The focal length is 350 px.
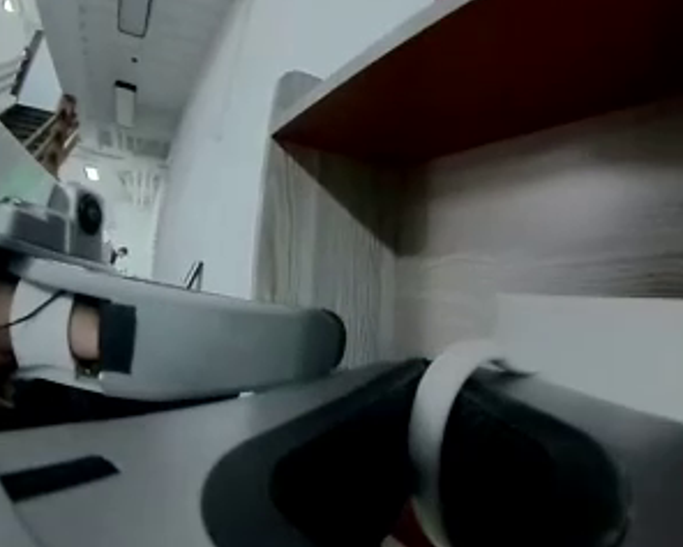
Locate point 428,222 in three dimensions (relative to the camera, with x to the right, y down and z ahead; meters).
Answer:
(0.073, -0.043, 0.291)

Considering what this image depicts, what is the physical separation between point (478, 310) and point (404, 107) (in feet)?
0.505

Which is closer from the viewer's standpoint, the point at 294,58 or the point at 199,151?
the point at 294,58

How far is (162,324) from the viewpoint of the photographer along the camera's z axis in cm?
10.0

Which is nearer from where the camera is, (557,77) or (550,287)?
(557,77)

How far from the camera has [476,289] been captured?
0.247 meters

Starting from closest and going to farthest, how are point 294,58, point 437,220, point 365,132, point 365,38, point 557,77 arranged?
1. point 557,77
2. point 365,132
3. point 437,220
4. point 365,38
5. point 294,58

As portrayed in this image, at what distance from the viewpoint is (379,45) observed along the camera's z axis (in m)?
0.138

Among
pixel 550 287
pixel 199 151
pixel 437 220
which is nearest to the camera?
pixel 550 287

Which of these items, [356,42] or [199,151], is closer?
[356,42]

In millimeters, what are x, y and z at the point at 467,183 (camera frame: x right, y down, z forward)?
(97, -69, 254)

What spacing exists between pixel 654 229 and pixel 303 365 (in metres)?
0.184

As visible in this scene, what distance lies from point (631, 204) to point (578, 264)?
48 mm

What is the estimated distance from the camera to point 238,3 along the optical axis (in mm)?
1604

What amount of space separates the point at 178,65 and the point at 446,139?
3531 mm

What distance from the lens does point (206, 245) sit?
1209 millimetres

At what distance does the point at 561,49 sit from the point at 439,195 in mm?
176

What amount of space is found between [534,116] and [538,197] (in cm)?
5.5

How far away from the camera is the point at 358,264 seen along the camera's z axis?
306 mm

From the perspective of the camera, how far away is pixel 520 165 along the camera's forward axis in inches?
8.29

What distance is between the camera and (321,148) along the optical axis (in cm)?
27.8

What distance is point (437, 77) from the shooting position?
0.148m

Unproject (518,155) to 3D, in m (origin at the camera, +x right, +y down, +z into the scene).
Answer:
(0.122, -0.080, 0.212)
